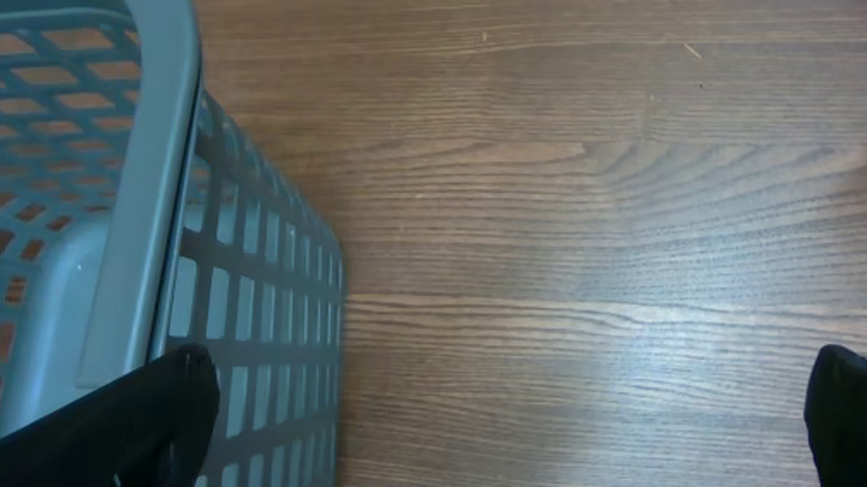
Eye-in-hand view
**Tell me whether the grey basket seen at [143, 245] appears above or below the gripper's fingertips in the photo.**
The grey basket seen at [143, 245] appears above the gripper's fingertips in the photo.

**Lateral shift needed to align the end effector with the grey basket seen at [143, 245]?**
To line the gripper up with the grey basket, it needs to move 9.6 cm left.

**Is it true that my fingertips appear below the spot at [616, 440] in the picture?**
No.

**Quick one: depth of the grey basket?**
Looking through the camera, the grey basket is about 14.9 cm away.

